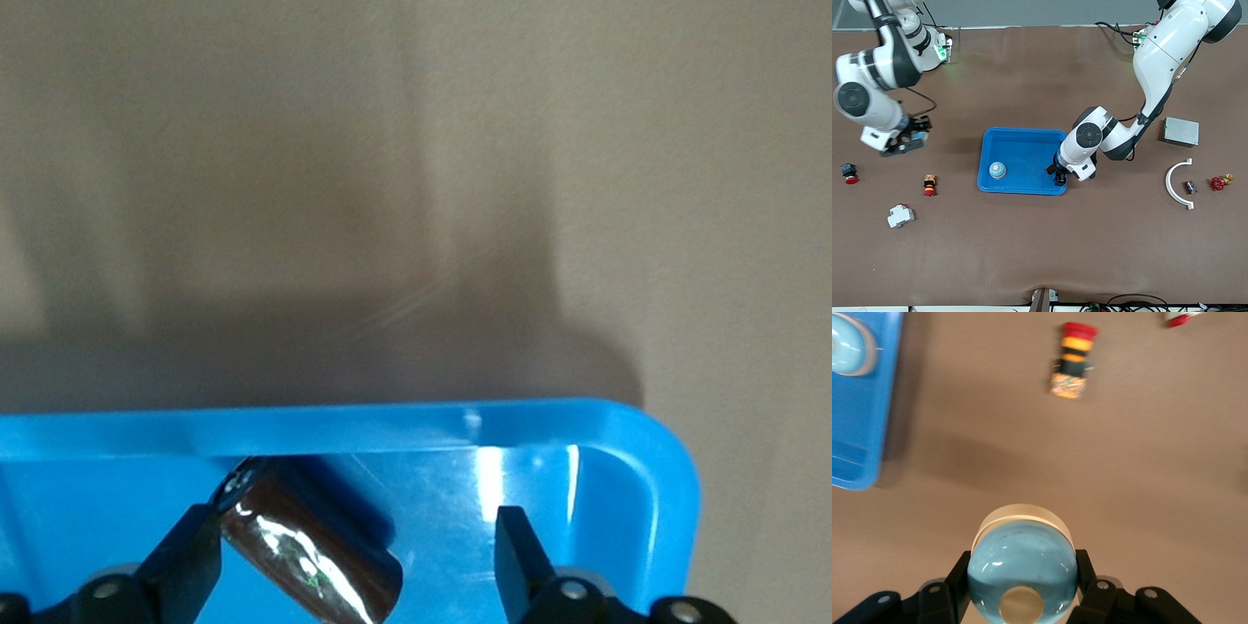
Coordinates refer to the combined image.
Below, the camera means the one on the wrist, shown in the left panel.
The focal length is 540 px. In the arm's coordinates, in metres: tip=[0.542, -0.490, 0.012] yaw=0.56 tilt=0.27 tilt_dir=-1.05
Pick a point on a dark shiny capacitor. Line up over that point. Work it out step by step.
Dark shiny capacitor: at (312, 563)
Spot straight below the gripper: (358, 543)
Offset right in the picture ≈ -0.013 m
Offset up in the picture ≈ -0.002 m
Picture right, in the arm's axes = (cos(yaw), sin(yaw)) = (cos(0.56), sin(0.56)) = (0.847, 0.531)
Picture up, in the arm's axes = (-sin(yaw), cos(yaw)) = (-0.531, 0.847)
Move = offset right · picture right + offset up · picture up = -0.013 · (0.847, 0.531) + (-0.002) · (-0.531, 0.847) = (-0.010, -0.009) m
Goal = tip + move = (0.542, -0.490) + (-0.010, -0.009) = (0.532, -0.499) m
Length of the move = √((-0.010)² + (-0.009)²) = 0.013 m
Lined up to begin with (within 0.02 m)? 0.013 < 0.02, so yes
